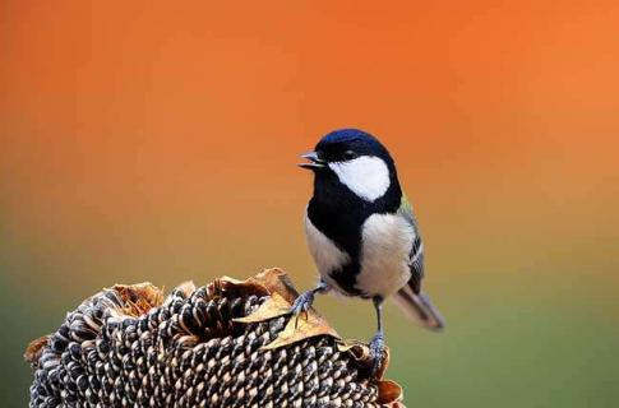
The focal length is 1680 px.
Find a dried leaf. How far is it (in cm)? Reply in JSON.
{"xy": [303, 329], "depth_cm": 54.2}
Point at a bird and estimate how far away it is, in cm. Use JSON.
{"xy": [363, 231], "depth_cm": 65.5}
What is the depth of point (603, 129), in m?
0.935
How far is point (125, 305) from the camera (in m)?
0.570
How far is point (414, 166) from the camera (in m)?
0.917
